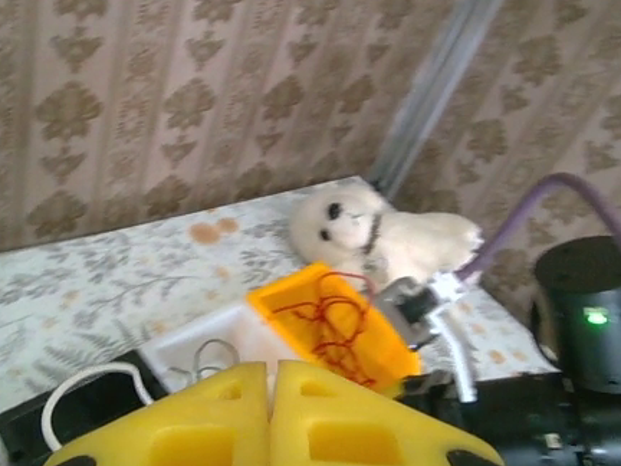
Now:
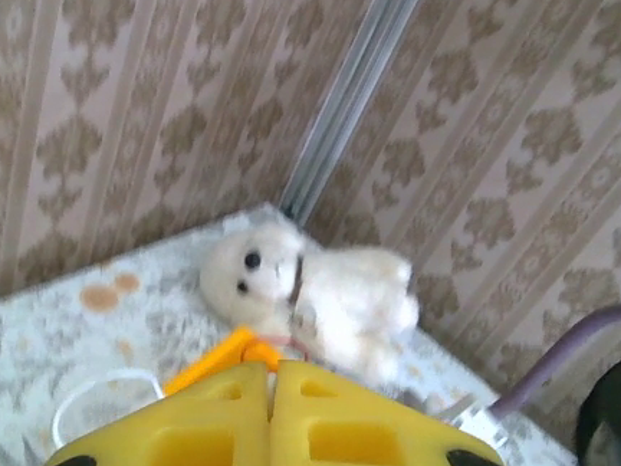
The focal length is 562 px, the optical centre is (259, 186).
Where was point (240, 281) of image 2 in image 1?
[323, 229]
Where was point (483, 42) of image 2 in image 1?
[569, 27]
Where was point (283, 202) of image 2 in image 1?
[372, 176]
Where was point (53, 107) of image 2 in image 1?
[179, 70]
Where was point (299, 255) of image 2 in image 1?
[378, 213]
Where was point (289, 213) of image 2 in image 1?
[377, 186]
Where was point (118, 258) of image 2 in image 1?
[222, 206]
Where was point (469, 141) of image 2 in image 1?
[550, 122]
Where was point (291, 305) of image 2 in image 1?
[366, 253]
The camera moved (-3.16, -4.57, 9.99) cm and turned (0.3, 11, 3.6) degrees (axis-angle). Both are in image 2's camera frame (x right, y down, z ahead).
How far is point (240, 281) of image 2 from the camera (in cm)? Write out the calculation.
Match in image 1: (323, 229)
Lens distortion: small
Without the rotation = (323, 229) rotated by (-0.3, -11, -3.6) degrees = (217, 231)
Shift in y = 231 - 281 = -50 px
Pixels from centre = 231 - 186 = 45 px
Depth = (focal length × move down - pixels from centre × move ahead) / shift = (562 × (-4.57) - 45 × 9.99) / (-50) = (-2568.34 - 449.55) / (-50) = -3017.89 / (-50) = 60.4 cm
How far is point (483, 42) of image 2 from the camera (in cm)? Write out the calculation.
Match in image 1: (569, 27)
Lens distortion: small
Without the rotation = (569, 27) rotated by (-0.3, -11, -3.6) degrees = (431, 28)
Shift in x = 431 - 483 = -52 px
Pixels from centre = 431 - 259 = 172 px
Depth = (focal length × move right - pixels from centre × move ahead) / shift = (562 × (-3.16) - 172 × 9.99) / (-52) = (-1775.92 - 1718.28) / (-52) = -3494.2 / (-52) = 67.2 cm
